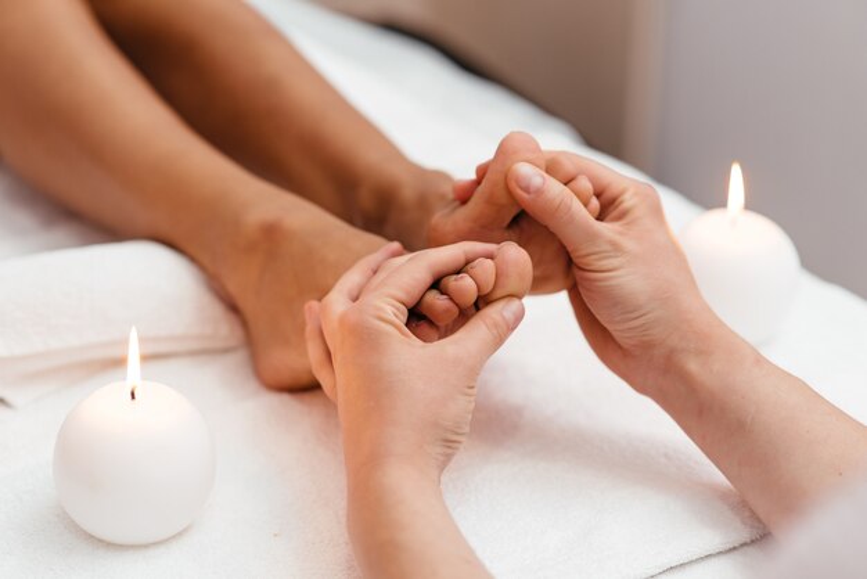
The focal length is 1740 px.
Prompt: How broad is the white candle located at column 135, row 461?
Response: 0.076 m

